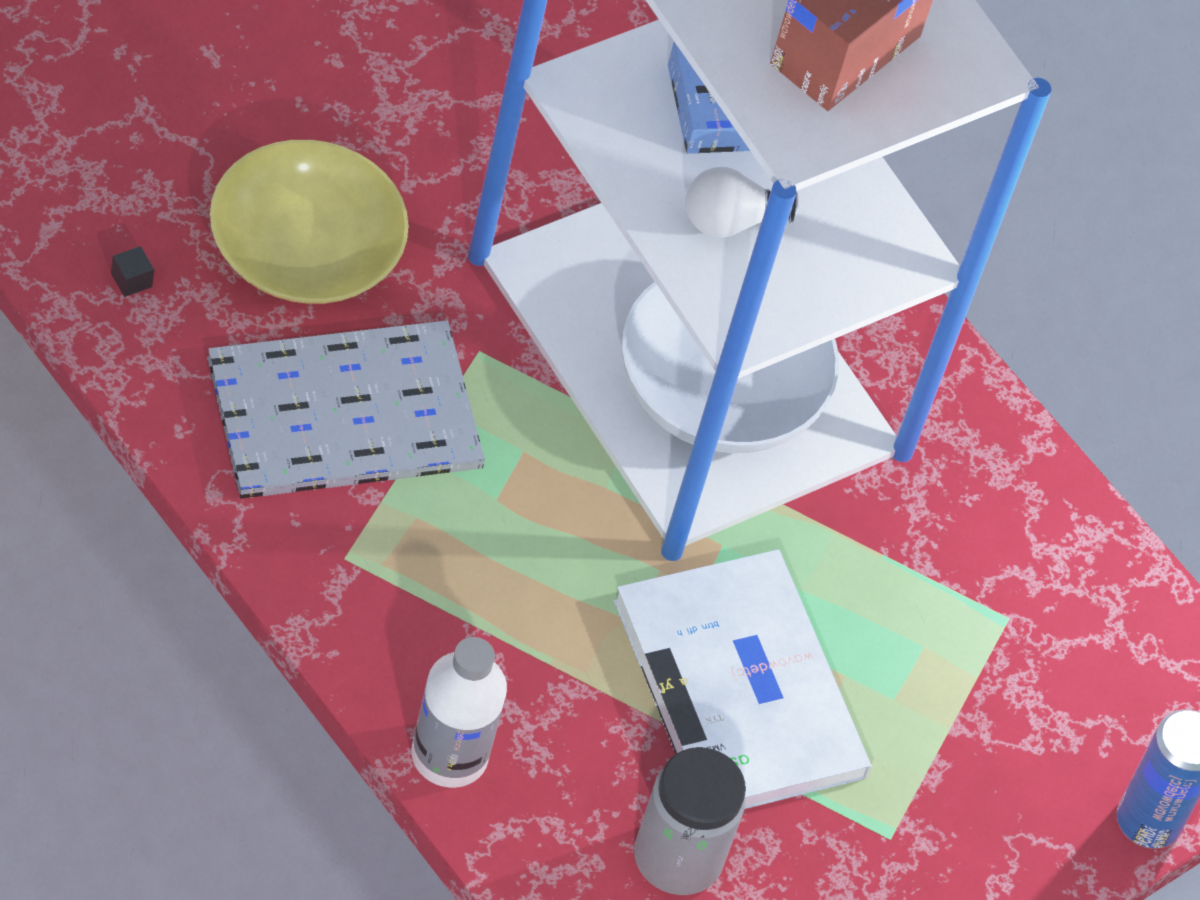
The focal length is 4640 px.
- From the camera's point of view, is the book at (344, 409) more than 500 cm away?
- No.
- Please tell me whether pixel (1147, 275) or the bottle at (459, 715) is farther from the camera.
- Pixel (1147, 275) sits farther back.
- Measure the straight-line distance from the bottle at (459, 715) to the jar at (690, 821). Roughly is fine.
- About 19 cm, straight-line.
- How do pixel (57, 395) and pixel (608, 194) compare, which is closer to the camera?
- Pixel (608, 194) is nearer.
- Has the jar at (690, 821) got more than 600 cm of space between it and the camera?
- No.
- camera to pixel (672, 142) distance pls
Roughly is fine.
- Roughly 360 cm from the viewpoint.
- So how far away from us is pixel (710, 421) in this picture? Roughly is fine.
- It's 352 cm away.
